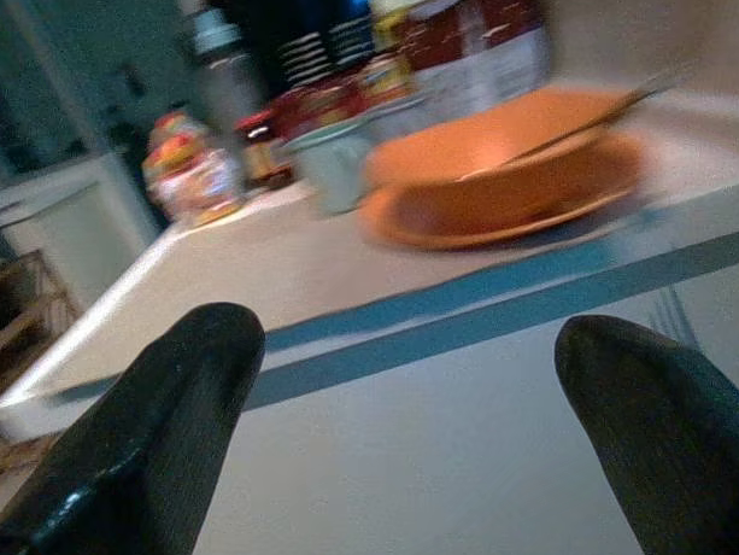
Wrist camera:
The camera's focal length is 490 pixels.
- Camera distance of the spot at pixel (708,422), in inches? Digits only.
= 2.4
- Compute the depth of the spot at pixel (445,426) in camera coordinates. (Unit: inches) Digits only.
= 14.2
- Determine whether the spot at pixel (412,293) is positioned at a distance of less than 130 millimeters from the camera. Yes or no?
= no
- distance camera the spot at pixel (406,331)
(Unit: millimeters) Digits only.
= 318
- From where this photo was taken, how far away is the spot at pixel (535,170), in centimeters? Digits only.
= 26.5
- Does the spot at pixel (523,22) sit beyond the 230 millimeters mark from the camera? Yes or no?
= yes
